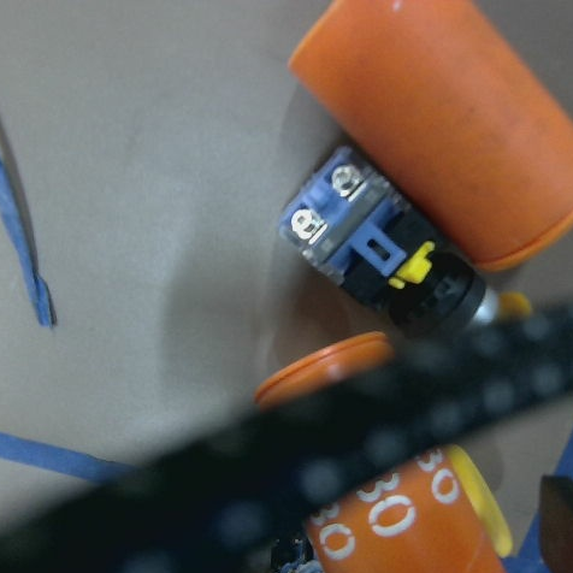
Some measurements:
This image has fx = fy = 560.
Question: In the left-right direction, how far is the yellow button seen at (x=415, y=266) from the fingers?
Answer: right: 0.5 in

